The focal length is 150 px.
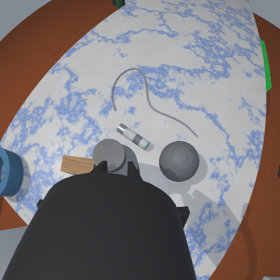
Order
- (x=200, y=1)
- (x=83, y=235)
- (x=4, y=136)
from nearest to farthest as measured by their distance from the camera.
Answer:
(x=83, y=235) → (x=4, y=136) → (x=200, y=1)

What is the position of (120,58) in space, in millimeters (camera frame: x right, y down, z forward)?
(-51, -221, 370)

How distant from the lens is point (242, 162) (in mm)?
271

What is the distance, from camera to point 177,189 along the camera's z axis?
0.858 ft

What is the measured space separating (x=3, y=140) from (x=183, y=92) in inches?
19.30

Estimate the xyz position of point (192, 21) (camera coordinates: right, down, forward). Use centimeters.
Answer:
(20.9, -45.1, 43.8)

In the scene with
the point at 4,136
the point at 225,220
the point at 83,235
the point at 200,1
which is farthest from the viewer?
the point at 200,1

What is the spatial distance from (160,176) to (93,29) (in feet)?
1.724

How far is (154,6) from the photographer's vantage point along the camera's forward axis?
0.484 metres

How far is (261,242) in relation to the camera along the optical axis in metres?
0.812

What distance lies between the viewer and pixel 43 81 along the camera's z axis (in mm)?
361

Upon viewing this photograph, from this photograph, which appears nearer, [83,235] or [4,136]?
[83,235]

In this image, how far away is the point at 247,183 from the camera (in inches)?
10.07

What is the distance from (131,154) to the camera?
0.552 feet

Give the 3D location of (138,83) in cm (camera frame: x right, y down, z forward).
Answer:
(-0.2, -13.0, 33.7)

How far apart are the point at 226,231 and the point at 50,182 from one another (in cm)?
36.5

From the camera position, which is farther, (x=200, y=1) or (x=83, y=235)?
(x=200, y=1)

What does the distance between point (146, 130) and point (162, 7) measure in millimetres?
585

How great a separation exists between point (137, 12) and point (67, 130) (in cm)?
53.8

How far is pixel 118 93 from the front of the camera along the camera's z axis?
0.330 meters

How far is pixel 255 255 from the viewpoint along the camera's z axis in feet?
2.550

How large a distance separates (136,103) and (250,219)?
129.3 centimetres
